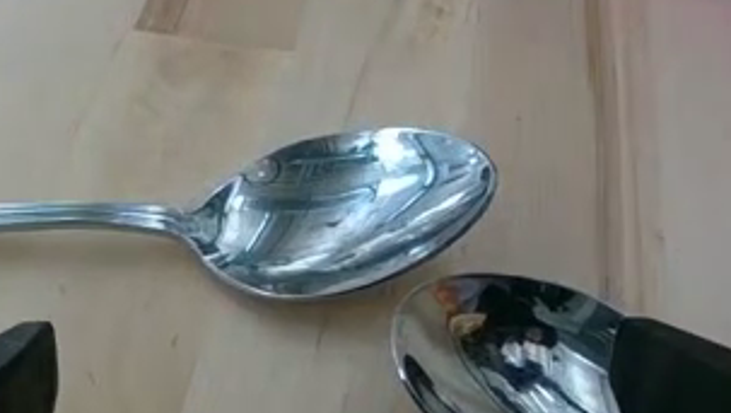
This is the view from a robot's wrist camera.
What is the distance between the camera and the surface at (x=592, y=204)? ~0.176 m.
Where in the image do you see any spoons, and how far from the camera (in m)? (x=329, y=213), 0.153 m
